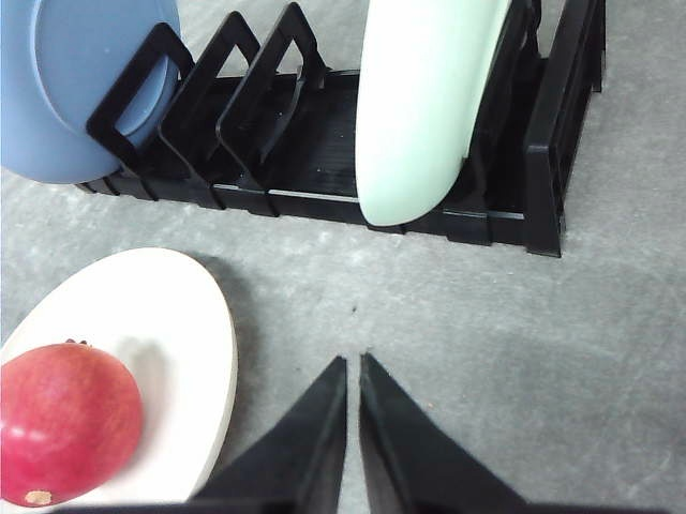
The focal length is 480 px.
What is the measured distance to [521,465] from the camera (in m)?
0.196

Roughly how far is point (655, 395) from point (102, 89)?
36.4 cm

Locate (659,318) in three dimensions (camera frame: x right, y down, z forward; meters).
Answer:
(0.128, 0.026, 0.202)

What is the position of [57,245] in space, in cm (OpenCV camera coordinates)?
(-24.7, -0.8, 40.8)

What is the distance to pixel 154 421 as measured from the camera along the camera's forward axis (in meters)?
0.279

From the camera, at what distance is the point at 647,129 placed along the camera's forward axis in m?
0.247

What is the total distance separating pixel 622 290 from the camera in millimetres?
214

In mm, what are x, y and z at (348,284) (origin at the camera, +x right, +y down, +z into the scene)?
(-2, 16, 273)

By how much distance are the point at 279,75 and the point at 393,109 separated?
0.231m

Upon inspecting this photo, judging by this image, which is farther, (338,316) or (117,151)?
(117,151)

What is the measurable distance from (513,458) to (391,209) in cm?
11.3

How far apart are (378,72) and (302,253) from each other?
0.583 feet

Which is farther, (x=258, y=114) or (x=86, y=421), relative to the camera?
(x=258, y=114)

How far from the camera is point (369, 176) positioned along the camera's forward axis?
6.27 inches

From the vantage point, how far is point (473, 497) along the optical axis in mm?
68

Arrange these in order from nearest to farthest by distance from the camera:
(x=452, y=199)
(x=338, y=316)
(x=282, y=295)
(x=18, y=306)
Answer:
1. (x=452, y=199)
2. (x=338, y=316)
3. (x=282, y=295)
4. (x=18, y=306)

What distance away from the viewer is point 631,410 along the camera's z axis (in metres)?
0.190

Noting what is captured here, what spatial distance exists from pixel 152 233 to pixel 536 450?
29.7cm

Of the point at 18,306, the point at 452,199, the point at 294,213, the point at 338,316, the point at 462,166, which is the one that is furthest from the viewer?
the point at 18,306

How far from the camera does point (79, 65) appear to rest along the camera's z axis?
310mm

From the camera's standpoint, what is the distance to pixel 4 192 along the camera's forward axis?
0.493 metres

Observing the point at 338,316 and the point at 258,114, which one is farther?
the point at 258,114

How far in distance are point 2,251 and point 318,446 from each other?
0.474 m
